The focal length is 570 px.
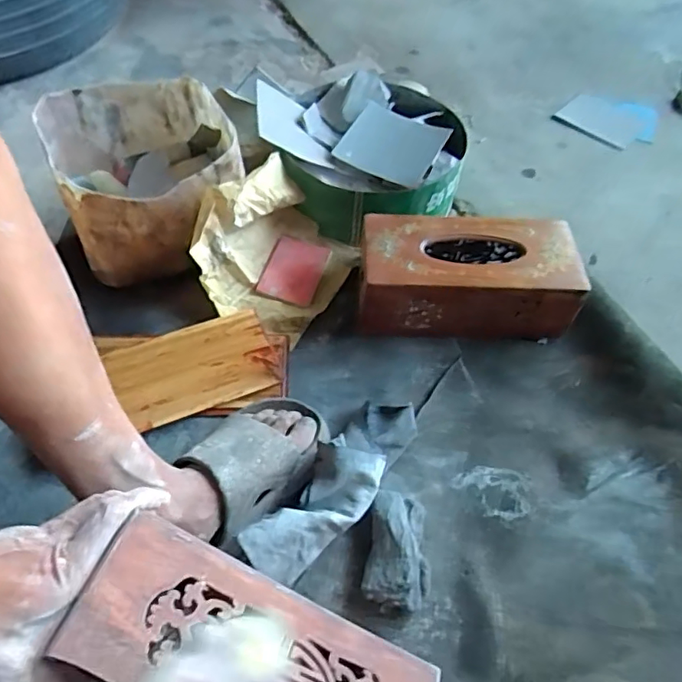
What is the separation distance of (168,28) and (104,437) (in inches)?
38.58

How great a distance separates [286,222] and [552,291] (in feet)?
1.209

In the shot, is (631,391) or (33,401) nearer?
(33,401)

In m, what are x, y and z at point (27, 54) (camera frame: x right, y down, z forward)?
(-0.548, -0.501, 0.997)

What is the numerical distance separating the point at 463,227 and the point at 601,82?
56.9 cm

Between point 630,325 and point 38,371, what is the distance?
2.123 ft

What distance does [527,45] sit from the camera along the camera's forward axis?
1114 millimetres

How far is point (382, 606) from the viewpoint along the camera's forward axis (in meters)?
0.532

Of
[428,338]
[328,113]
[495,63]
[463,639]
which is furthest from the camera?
[495,63]

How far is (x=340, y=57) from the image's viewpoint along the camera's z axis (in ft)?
3.593

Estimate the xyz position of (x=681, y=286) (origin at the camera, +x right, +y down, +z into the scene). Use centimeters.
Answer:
(46.5, -7.4, 77.8)

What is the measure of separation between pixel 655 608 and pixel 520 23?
1099 mm

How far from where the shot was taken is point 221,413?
654 mm

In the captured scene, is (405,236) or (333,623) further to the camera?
(405,236)

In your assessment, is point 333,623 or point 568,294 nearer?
point 333,623

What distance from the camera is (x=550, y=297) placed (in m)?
0.657

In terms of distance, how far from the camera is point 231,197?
0.662 m

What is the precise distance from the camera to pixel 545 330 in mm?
707

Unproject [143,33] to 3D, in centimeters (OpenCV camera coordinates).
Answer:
(-38.5, -60.0, 111.1)

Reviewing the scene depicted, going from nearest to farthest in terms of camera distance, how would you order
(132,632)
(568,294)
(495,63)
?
1. (132,632)
2. (568,294)
3. (495,63)

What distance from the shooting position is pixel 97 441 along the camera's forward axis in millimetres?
461

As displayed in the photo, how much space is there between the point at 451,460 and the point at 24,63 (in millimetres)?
992

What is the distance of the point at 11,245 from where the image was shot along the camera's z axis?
395mm
